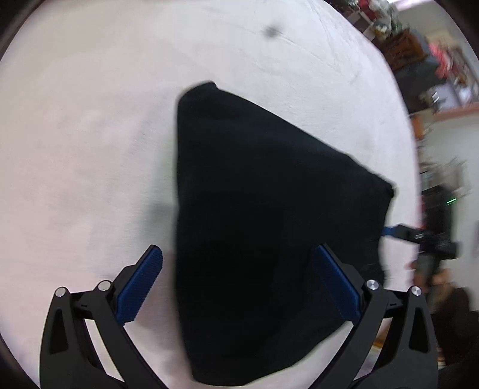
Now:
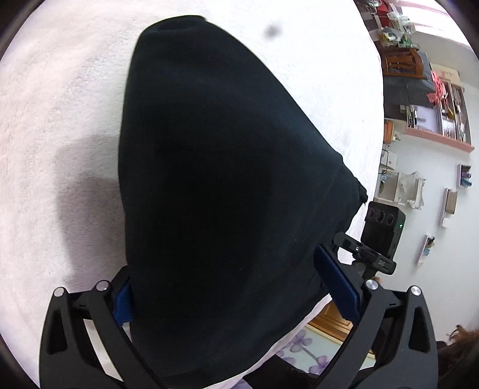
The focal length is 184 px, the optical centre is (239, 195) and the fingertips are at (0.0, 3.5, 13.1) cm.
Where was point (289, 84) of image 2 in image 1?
[297, 110]
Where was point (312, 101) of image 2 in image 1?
[324, 118]
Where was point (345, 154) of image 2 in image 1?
[372, 159]
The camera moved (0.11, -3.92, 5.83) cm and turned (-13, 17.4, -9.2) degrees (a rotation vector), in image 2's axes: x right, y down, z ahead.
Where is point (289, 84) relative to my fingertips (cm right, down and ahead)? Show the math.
Match in image 1: (297, 110)
Lens distortion: too large to triangulate
Depth by eye ≈ 11.7 cm
Right of the camera ≈ 3.9 cm
Down from the camera ≈ -8.5 cm
Offset = (right, down, depth) - fingertips = (3.9, -8.5, 11.7) - (0.0, 3.5, 13.1) = (3.9, -12.0, -1.4) cm
Between the fingers? no
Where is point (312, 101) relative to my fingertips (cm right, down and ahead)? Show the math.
Match in image 1: (324, 118)
Lens distortion: too large to triangulate
Depth by eye ≈ 14.3 cm
Right of the camera ≈ 6.8 cm
Down from the camera ≈ -8.7 cm
Offset = (right, down, depth) - fingertips = (6.8, -8.7, 14.3) - (0.0, 3.5, 13.1) = (6.8, -12.2, 1.2) cm
Between the fingers? no
